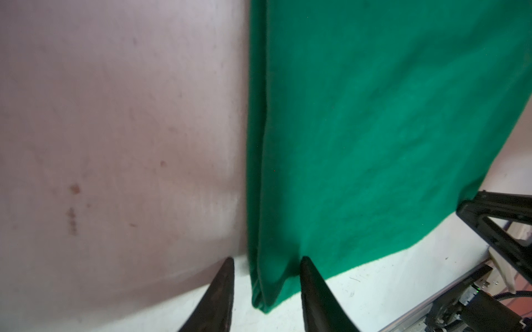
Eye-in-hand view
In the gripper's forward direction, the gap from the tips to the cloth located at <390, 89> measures 22 mm.
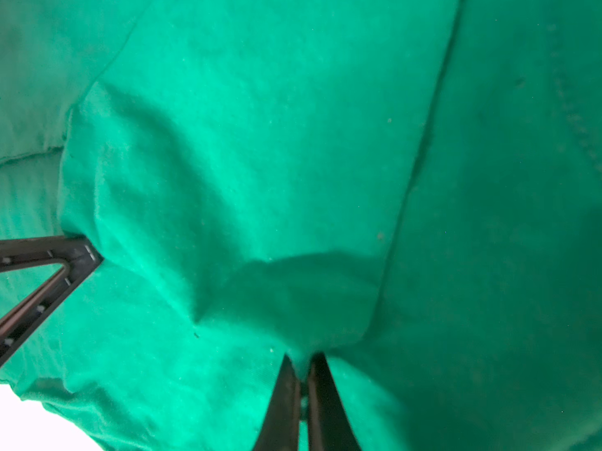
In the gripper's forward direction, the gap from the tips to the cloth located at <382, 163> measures 14 mm.
